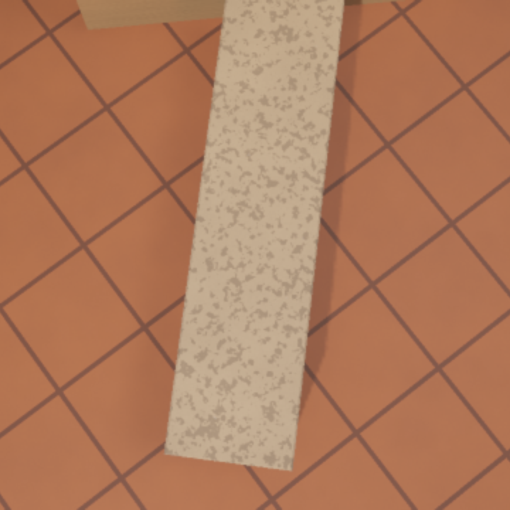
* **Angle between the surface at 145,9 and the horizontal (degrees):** 90
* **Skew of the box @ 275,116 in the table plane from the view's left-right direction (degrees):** 83
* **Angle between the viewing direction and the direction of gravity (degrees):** 9
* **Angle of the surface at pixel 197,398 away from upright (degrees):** 90
